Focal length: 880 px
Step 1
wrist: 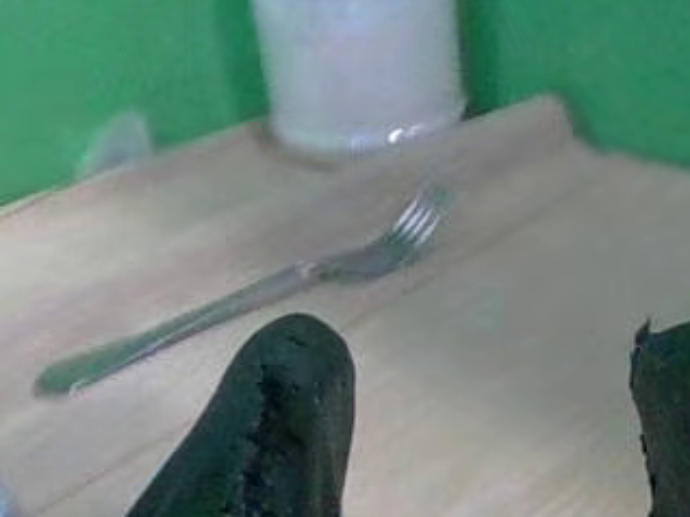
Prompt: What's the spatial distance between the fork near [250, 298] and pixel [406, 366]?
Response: ~8 cm

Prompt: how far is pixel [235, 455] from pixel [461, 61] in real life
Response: ~41 cm

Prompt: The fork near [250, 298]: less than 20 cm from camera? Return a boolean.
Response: false

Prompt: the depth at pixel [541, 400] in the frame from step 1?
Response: ~28 cm

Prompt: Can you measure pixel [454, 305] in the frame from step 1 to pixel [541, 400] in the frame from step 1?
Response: ~7 cm

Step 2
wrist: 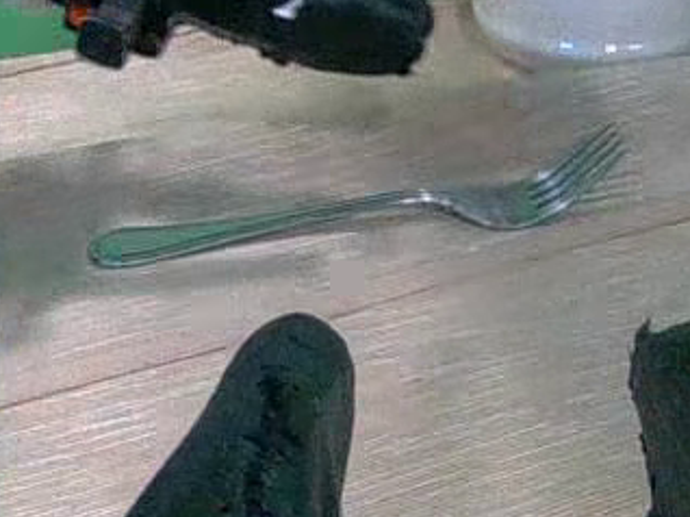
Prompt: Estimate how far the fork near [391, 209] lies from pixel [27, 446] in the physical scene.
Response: ~14 cm

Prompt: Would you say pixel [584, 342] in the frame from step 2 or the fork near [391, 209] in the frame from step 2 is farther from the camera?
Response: the fork near [391, 209] in the frame from step 2

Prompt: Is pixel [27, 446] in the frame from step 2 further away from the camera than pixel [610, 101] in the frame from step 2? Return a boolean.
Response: false

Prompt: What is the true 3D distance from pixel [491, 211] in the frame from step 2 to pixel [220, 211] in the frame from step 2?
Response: ~10 cm

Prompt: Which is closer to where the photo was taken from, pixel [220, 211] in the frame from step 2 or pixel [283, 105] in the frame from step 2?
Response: pixel [220, 211] in the frame from step 2

